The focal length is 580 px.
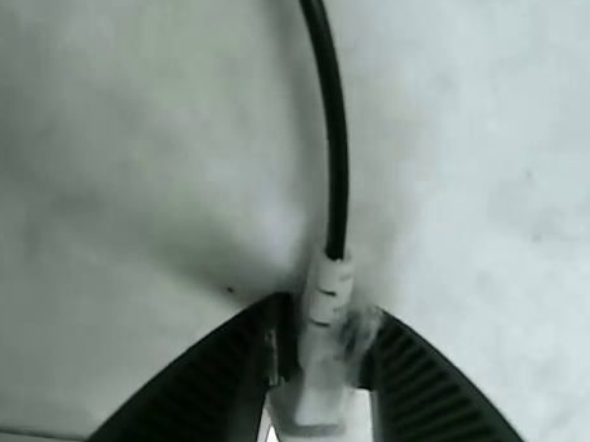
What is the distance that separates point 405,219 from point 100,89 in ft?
0.188

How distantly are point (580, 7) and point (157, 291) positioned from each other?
9.2cm

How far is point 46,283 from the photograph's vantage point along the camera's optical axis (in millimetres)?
125

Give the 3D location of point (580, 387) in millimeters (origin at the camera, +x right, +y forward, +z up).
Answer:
(63, 127, -37)

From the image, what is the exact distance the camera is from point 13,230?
0.118 meters

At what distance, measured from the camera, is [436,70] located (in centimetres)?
9.1

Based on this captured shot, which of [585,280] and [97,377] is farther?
[97,377]

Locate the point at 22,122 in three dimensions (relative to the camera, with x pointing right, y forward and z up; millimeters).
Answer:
(-47, 105, 17)

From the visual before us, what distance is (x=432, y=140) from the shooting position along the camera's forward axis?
0.098 m

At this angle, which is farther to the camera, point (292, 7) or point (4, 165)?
point (4, 165)

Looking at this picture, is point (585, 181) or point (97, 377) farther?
point (97, 377)

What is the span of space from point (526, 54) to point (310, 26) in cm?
3.3

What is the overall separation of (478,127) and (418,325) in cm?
4.5

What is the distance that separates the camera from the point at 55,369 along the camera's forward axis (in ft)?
0.459

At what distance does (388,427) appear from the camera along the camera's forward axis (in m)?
0.095

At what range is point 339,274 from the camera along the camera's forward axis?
0.109 metres

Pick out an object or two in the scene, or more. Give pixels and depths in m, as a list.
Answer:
- white held plug [312, 377]: 0.120 m

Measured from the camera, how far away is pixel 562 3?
0.084 meters
